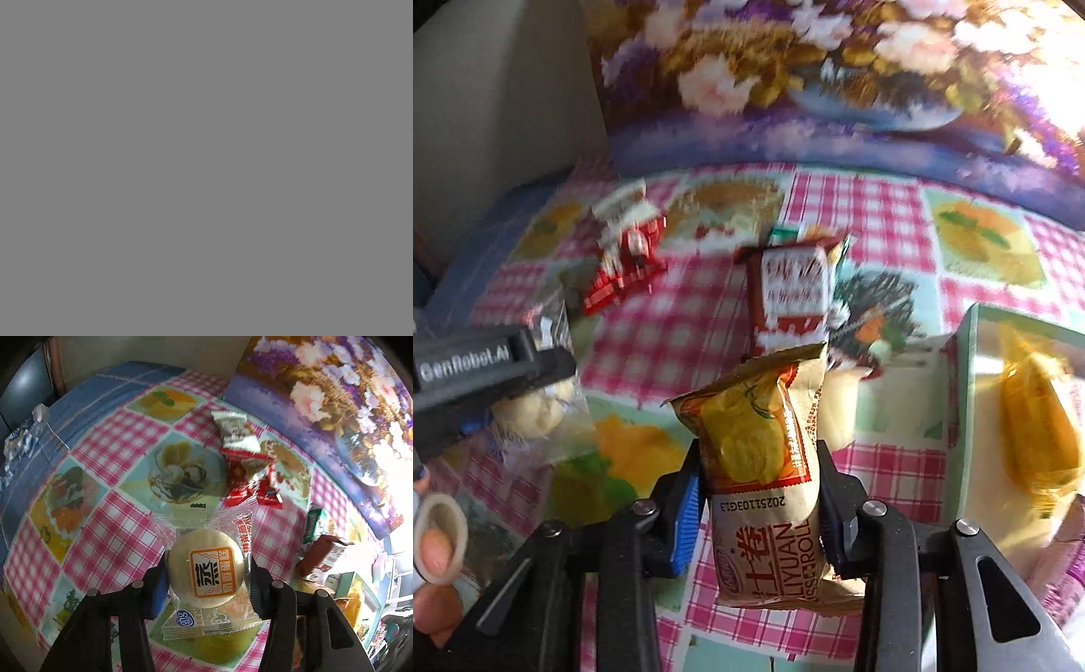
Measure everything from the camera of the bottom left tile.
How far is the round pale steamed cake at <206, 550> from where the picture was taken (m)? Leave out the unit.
0.092
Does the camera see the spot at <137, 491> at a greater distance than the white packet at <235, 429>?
No.
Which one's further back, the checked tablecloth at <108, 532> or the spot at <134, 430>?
spot at <134, 430>
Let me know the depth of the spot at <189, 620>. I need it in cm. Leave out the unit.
8.4
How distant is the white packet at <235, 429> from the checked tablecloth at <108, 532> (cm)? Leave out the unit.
22.0
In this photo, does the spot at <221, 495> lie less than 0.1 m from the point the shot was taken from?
No.
